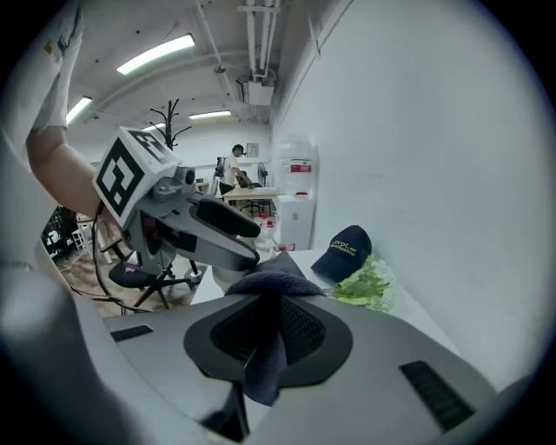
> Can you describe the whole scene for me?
The view looks over a gripper at a white surface beside a plain white wall, where a dark blue cap and something leafy and pale green are lying. On the left, a person's arm is near a second gripper that carries a white cube with black-and-white markers. Farther back is a room with ceiling lights, a coat rack, chairs and a person near a table.
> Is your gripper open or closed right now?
My gripper is closed around some dark fabric.
> What's the distance between the spot seen at (x=270, y=286) and the point at (x=318, y=187)? Round it.
about 1.03 metres
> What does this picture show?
It shows a close-up view from a gripper at a white table by a wall in a workshop-like room, with another gripper held by a person on the left.
> what depth is the spot seen at (x=270, y=286) at
Round it.
about 0.10 metres
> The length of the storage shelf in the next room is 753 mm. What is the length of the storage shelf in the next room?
The storage shelf in the next room is 753 mm long.
